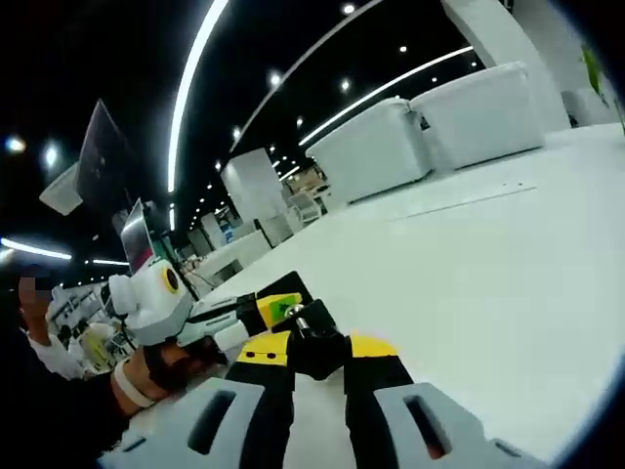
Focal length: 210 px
(1) Give me the range from the camera to the point at (x=421, y=151). Reply in plain English.
Solution: The z-distance from the camera to the point at (x=421, y=151) is 58.8 centimeters.
(2) What's the z-distance of the point at (x=212, y=110) from the camera? Reply in plain English.
Solution: The point at (x=212, y=110) sits 256.3 centimeters from the camera.
(3) What's the z-distance of the knob near (x=317, y=352) from the camera? Reply in plain English.
Solution: The knob near (x=317, y=352) sits 10.2 centimeters from the camera.
(4) Please report the distance between the lens and the point at (x=417, y=295). Reply in plain English.
Solution: The distance from the camera to the point at (x=417, y=295) is 15.8 centimeters.
(5) Distance from the knob near (x=317, y=352) to the point at (x=421, y=151)? Reply in plain English.
Solution: The distance from the point at (x=421, y=151) to the knob near (x=317, y=352) is 67.9 centimeters.
(6) Who's farther from the camera here, the point at (x=296, y=320) or the point at (x=404, y=109)? Reply in plain English.
Solution: Ranking the point at (x=296, y=320) and the point at (x=404, y=109) by depth, the farther comes out as the point at (x=404, y=109).
